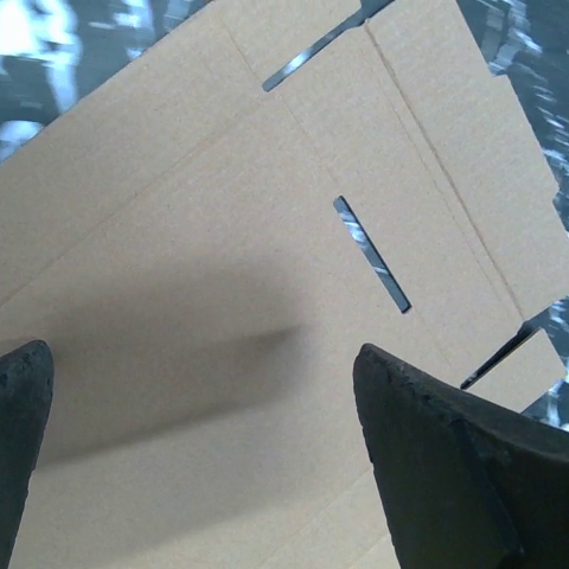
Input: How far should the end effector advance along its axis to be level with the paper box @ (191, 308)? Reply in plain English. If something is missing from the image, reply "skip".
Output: Roughly 1.5 cm.
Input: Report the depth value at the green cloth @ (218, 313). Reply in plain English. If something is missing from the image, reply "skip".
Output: skip
